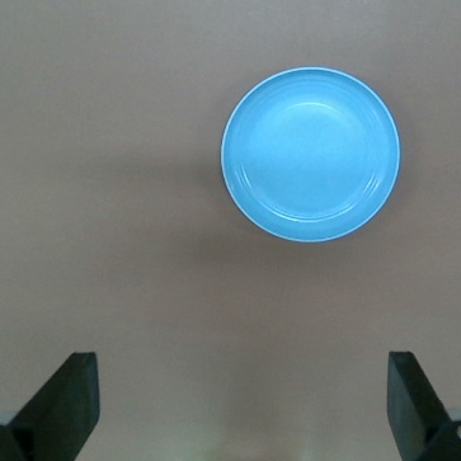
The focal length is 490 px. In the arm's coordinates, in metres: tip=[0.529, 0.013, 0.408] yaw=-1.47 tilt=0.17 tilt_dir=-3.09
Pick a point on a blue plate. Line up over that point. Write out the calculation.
Blue plate: pixel (310, 154)
Spot straight below the gripper: (269, 138)
Gap right in the image ≈ 0.046 m
Gap up in the image ≈ -0.019 m
Image right, in the arm's axes = (cos(yaw), sin(yaw)) = (cos(-1.47), sin(-1.47)) = (0.101, -0.995)
Image up, in the arm's axes = (-sin(yaw), cos(yaw)) = (0.995, 0.101)
Move = gap right × image right + gap up × image up = 0.046 × (0.101, -0.995) + (-0.019) × (0.995, 0.101) = (-0.014, -0.048) m
New position = tip + move = (0.529, 0.013) + (-0.014, -0.048) = (0.515, -0.035) m
Distance to move = √((-0.014)² + (-0.048)²) = 0.050 m
Lined up to begin with (within 0.02 m)? 0.050 ≥ 0.02, so no
